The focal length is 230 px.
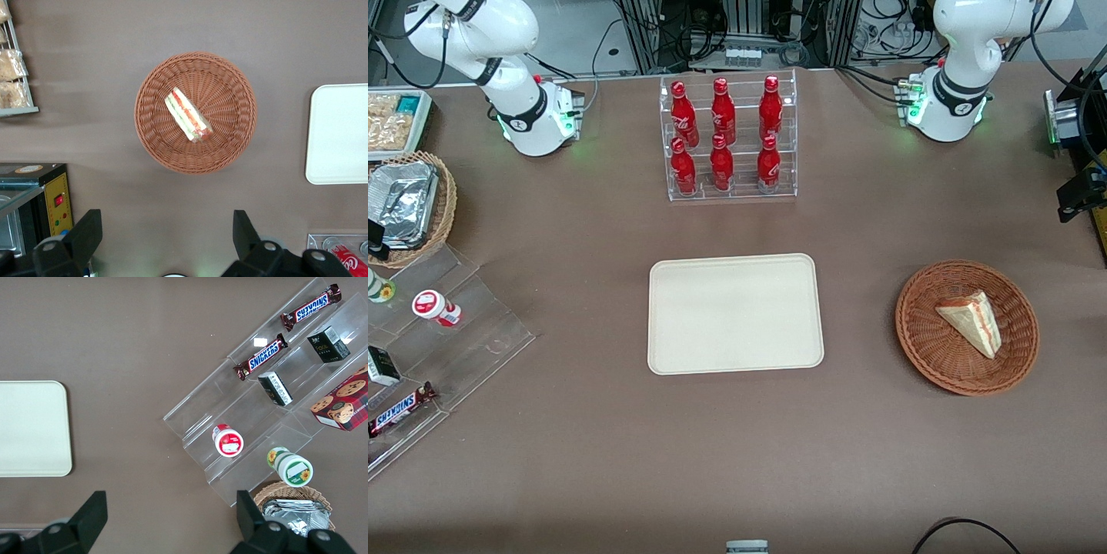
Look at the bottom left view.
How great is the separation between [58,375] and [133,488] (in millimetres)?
363

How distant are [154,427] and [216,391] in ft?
0.63

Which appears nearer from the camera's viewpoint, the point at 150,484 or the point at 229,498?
the point at 229,498

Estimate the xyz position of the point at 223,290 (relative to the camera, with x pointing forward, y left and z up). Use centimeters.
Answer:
(56.8, -8.9, 30.6)

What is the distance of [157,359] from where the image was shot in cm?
59.2

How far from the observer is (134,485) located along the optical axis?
644 millimetres

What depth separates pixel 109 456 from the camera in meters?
0.63

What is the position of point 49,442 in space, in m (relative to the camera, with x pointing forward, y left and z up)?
(0.627, 0.376, -0.079)

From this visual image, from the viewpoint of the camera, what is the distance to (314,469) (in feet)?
2.06

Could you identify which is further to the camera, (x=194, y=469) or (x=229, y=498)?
(x=194, y=469)

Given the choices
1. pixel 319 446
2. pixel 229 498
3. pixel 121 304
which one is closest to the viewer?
pixel 229 498

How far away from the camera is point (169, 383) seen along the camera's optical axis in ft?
1.97

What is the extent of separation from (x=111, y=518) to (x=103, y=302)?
0.58 metres

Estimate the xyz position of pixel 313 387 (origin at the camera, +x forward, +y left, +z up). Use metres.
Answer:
(0.580, -0.318, 0.066)

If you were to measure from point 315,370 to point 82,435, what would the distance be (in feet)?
2.09

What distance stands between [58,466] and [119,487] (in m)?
0.18

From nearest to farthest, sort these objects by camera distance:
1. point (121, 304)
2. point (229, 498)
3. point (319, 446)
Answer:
point (229, 498)
point (121, 304)
point (319, 446)

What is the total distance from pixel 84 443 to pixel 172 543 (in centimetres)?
38.3

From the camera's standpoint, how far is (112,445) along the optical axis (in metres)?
0.63

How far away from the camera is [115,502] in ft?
2.14

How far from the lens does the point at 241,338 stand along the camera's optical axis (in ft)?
1.91

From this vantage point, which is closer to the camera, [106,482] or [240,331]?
[240,331]

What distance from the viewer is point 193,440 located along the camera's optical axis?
0.60 meters
